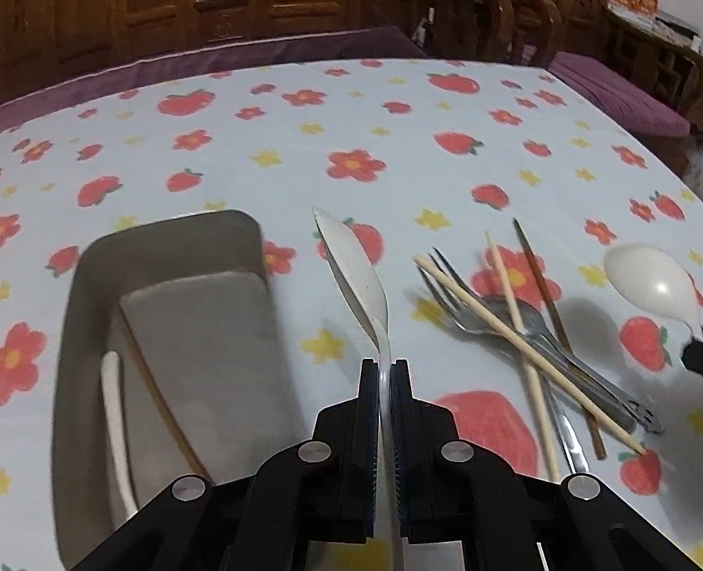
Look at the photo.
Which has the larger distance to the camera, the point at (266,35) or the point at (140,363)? The point at (266,35)
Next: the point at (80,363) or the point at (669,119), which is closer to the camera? The point at (80,363)
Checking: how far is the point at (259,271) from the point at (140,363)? 99 mm
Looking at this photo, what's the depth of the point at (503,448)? 200 mm
